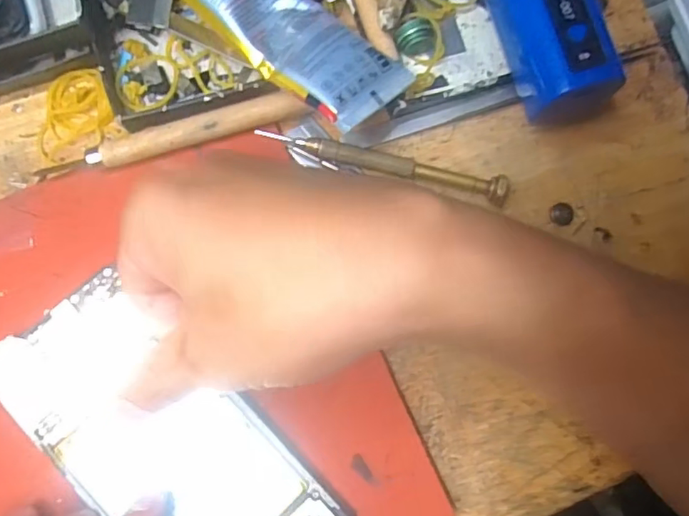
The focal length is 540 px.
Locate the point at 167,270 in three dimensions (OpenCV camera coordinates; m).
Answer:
(-0.052, 0.004, 0.158)

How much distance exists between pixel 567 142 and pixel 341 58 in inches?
4.55

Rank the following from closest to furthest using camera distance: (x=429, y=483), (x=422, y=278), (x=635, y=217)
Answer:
(x=422, y=278)
(x=429, y=483)
(x=635, y=217)

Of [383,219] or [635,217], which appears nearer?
[383,219]

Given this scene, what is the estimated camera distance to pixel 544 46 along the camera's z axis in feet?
0.686

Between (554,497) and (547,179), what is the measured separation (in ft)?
0.465

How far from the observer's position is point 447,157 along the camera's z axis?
251 millimetres

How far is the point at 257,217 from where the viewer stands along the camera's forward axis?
0.152m

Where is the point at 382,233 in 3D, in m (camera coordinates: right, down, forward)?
(0.010, -0.007, 0.142)

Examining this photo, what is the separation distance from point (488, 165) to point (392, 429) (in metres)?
0.127

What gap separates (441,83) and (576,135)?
6.8cm

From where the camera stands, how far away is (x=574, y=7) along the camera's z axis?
0.207 metres

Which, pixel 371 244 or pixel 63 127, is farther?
pixel 63 127

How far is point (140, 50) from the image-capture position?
244 millimetres

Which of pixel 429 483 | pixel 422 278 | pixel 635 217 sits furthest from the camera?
pixel 635 217

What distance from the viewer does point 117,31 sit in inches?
9.67

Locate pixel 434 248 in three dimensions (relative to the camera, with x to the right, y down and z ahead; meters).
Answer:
(0.023, -0.002, 0.139)

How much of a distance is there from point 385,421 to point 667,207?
0.164 m

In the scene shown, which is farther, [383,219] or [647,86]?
[647,86]

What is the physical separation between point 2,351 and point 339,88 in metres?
0.174

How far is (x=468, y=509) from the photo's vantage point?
231 millimetres

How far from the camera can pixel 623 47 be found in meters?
0.260

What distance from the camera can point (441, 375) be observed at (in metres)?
0.238
